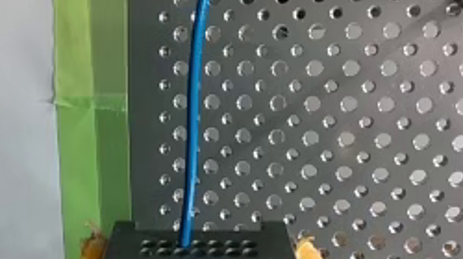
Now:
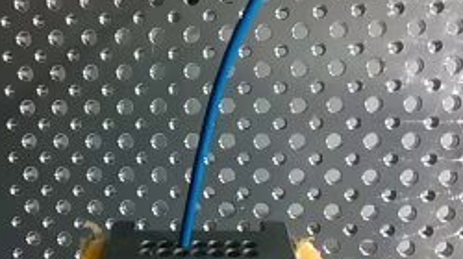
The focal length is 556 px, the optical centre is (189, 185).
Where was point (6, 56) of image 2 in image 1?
[162, 148]
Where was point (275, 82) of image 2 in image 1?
[428, 189]
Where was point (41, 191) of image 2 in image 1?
out of view
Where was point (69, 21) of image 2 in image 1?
[224, 119]
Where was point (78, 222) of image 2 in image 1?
out of view
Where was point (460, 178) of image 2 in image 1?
out of view
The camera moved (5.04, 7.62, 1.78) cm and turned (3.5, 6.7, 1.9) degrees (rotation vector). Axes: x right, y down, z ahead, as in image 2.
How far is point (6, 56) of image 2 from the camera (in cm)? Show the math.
Same point in image 1: (162, 148)
Lens distortion: small
Without the rotation = (162, 148) rotated by (-3.5, -6.7, -1.9) degrees = (96, 184)
Parallax in y = 184 - 56 = 128 px
Pixels from centre = 184 - 185 = -1 px
Depth = (focal length * move down - pixels from centre * move ahead) / parallax = (556 * 7.62 - (-1) * 1.78) / 128 = (4236.72 - (-1.78)) / 128 = 4238.5 / 128 = 33.1 cm
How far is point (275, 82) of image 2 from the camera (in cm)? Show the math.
Same point in image 1: (428, 189)
Lens distortion: small
Without the rotation = (428, 189) rotated by (-3.5, -6.7, -1.9) degrees = (355, 216)
Parallax in y = 216 - 82 = 134 px
Pixels from centre = 216 - 185 = 31 px
Depth = (focal length * move down - pixels from centre * move ahead) / parallax = (556 * 7.62 - 31 * 1.78) / 134 = (4236.72 - 55.18) / 134 = 4181.54 / 134 = 31.2 cm
